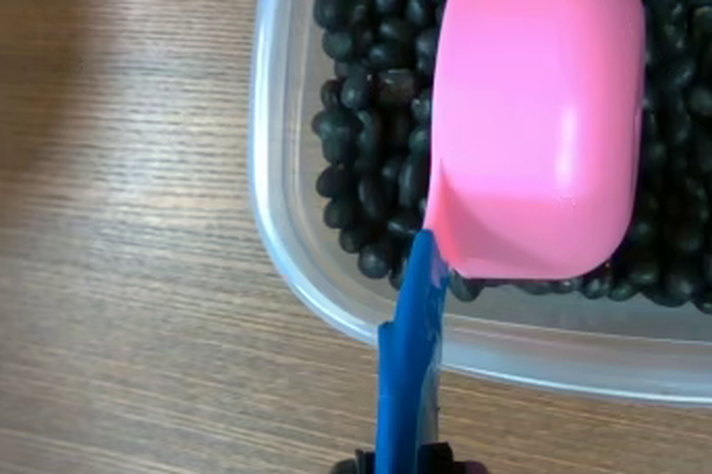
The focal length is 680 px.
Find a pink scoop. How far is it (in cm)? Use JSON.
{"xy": [538, 63], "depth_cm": 12.3}
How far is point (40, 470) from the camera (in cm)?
24.9
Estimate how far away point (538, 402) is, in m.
0.210
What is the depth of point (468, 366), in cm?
14.5
